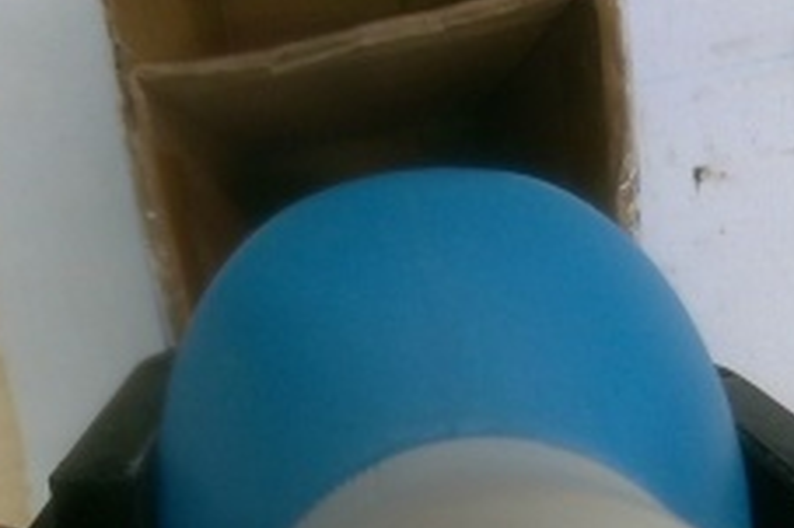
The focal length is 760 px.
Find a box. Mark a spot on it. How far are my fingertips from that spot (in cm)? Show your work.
Where the fingertips would meet: pixel (418, 425), depth: about 11.4 cm
Box: pixel (323, 68), depth: about 16.0 cm
Forward = object depth - fingertip depth = 16.0 - 11.4 = 4.6 cm
Right of the fingertips: about -1.6 cm
Down from the fingertips: about -7.2 cm
Straight-line distance = sqrt(forward^2 + right^2 + down^2) = sqrt(4.6^2 + (-1.6)^2 + (-7.2)^2) = 8.7 cm
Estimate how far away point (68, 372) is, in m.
0.34
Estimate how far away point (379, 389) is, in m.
0.07
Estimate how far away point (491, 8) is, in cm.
14.9
